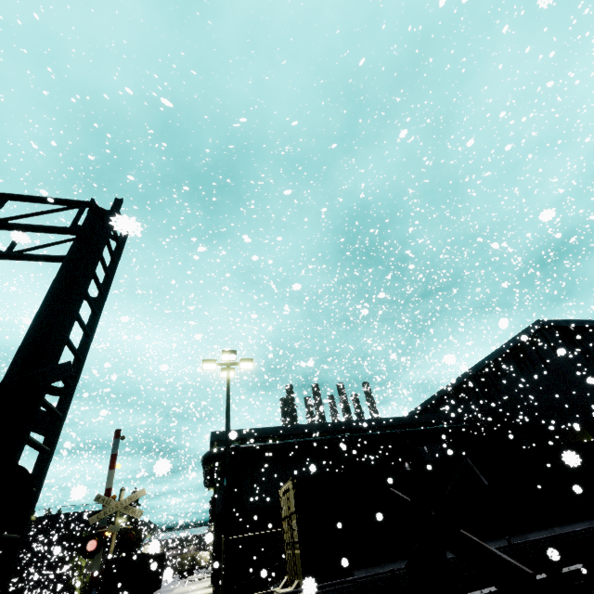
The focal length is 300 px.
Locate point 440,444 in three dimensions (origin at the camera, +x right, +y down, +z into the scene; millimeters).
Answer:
(10222, 10487, 21172)

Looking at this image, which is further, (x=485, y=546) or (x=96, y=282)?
(x=96, y=282)

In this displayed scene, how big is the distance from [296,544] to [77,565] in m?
67.7

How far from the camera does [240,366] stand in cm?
1495

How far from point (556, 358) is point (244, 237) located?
34149mm

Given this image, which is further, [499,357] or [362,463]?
[499,357]

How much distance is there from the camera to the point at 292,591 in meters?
3.85

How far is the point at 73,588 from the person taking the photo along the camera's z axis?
48.9 metres

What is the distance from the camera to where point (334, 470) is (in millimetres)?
25922

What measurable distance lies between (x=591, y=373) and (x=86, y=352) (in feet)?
123

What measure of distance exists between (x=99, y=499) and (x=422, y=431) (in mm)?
26583

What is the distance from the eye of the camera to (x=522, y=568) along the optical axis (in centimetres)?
127

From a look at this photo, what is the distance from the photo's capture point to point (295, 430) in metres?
26.8

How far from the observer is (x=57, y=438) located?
425cm

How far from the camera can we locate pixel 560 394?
2750 cm

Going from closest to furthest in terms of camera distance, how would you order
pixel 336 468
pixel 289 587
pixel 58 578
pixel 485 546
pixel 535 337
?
pixel 485 546 → pixel 289 587 → pixel 336 468 → pixel 535 337 → pixel 58 578

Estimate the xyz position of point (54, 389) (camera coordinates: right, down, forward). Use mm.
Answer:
(-3773, 1436, 4617)

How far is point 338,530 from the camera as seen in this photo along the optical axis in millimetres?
8812

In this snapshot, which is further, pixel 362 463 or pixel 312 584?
pixel 362 463

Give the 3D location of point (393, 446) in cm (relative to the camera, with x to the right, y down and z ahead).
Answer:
(928, 1434, 2841)

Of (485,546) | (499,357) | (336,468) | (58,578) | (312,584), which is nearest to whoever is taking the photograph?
(485,546)

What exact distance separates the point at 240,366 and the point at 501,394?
106 feet

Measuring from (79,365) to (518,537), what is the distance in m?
13.4
